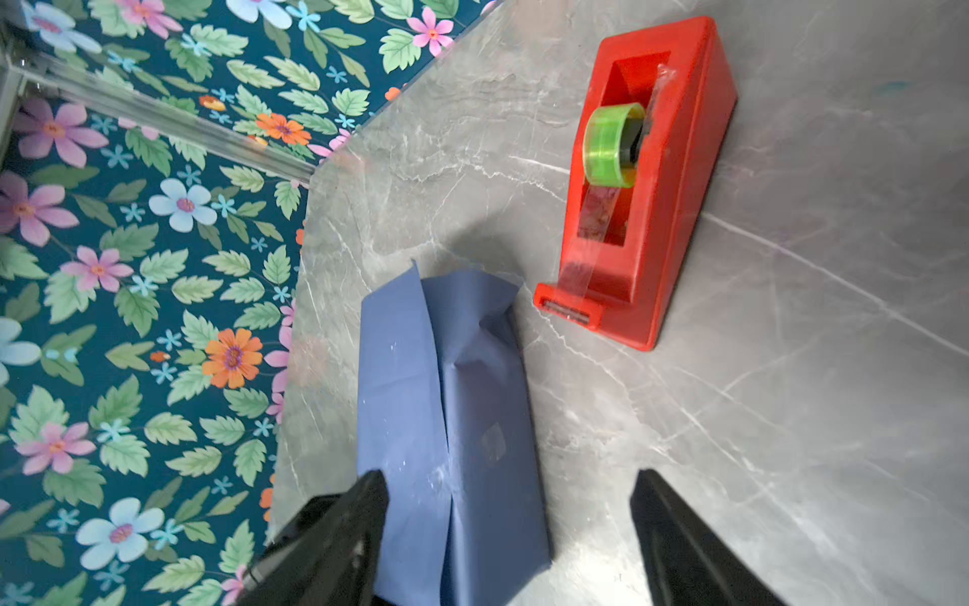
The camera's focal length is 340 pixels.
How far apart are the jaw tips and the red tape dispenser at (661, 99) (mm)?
The gap is 165 mm.

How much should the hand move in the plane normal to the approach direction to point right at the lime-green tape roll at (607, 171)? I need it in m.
Go 0.052 m to the right and 0.062 m up.

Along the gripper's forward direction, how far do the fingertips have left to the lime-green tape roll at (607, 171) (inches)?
4.6 in forward.

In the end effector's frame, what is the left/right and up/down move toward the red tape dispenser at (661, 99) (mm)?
In the gripper's frame, pointing the fingers straight at the red tape dispenser at (661, 99) calls for a shift of 73 mm to the right and 92 mm up.

